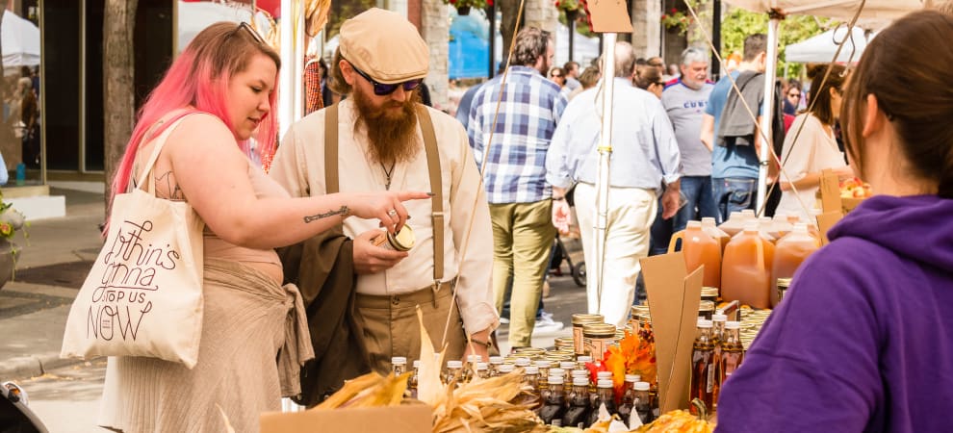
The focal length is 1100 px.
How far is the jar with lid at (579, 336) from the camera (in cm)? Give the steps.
Edge pixels: (582, 313), (582, 354)
Physical size ~ 11.9 cm
Size in pixels = 354 - 313 = 41 px
Distance from the camera = focal length * physical size / size in pixels = 1100 * 11.9 / 41 = 319.3 cm
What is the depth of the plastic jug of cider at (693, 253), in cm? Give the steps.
Edge pixels: (671, 238), (720, 284)
Physical size ~ 25.6 cm
Size in pixels = sqrt((720 - 671)**2 + (284 - 238)**2) = 67 px
Distance from the camera = focal length * physical size / size in pixels = 1100 * 25.6 / 67 = 420.3 cm
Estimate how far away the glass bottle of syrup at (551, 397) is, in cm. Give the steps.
Edge pixels: (557, 375), (549, 424)
Physical size ~ 12.0 cm
Size in pixels = sqrt((557 - 549)**2 + (424 - 375)**2) = 50 px
Distance from the camera = focal length * physical size / size in pixels = 1100 * 12.0 / 50 = 264.0 cm
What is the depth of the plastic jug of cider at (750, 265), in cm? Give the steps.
Edge pixels: (749, 222), (744, 305)
Physical size ~ 30.5 cm
Size in pixels = sqrt((749 - 744)**2 + (305 - 222)**2) = 83 px
Distance from the camera = focal length * physical size / size in pixels = 1100 * 30.5 / 83 = 404.2 cm
